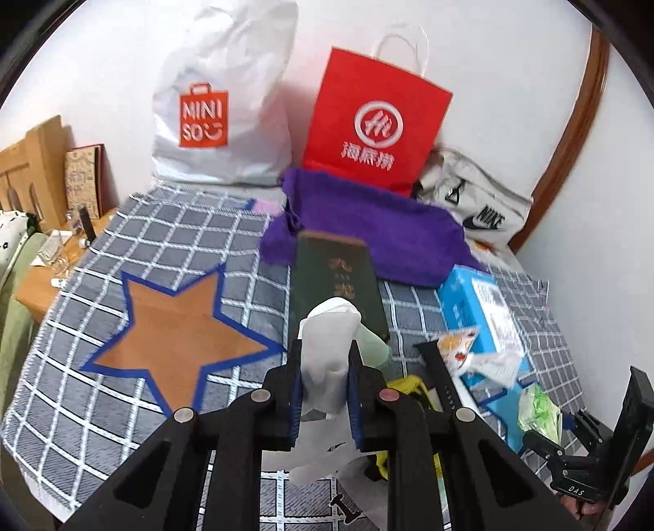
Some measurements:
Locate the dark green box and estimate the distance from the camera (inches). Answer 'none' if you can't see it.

(335, 282), 8.6 inches

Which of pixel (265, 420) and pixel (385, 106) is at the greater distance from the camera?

Pixel (385, 106)

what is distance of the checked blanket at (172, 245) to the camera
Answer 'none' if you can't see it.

~10.7 inches

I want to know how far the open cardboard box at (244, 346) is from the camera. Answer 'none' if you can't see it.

none

